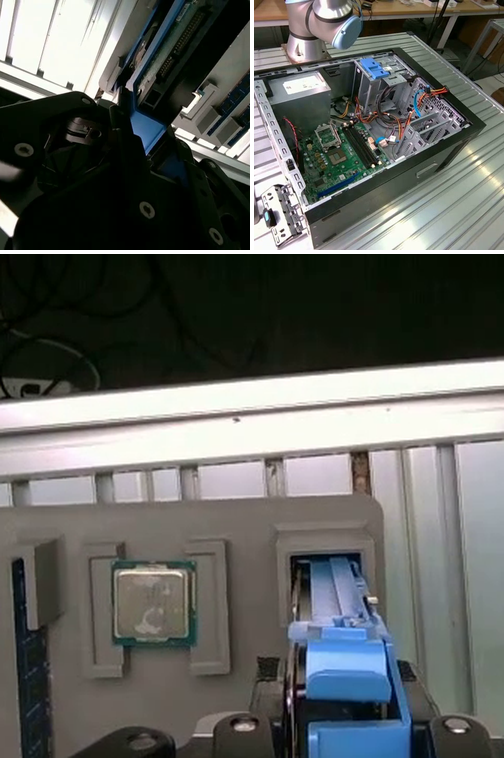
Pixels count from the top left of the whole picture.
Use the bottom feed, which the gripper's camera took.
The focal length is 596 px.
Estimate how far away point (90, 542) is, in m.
0.269
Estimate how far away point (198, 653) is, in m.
0.264
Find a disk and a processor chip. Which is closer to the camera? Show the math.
Disk: at (350, 679), depth ≈ 12.2 cm
Processor chip: at (153, 602), depth ≈ 26.0 cm
Depths: 12.2 < 26.0
Closer to the camera: disk
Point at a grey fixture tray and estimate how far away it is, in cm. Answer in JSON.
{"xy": [230, 530], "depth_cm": 27.2}
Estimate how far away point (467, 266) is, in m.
1.114
